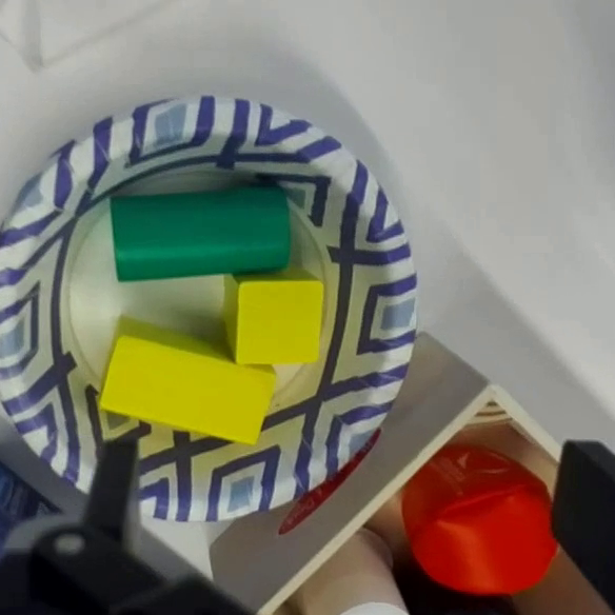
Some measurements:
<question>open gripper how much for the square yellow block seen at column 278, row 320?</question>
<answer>3.5 cm.</answer>
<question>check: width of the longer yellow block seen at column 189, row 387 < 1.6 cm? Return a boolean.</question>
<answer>False</answer>
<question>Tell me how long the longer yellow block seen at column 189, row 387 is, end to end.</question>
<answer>6.3 cm.</answer>
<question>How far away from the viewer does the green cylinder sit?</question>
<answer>26.2 cm.</answer>
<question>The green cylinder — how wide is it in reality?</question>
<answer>2.9 cm.</answer>
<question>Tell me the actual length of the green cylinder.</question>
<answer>6.1 cm.</answer>
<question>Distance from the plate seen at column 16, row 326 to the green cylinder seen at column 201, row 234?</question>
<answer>6.9 cm.</answer>
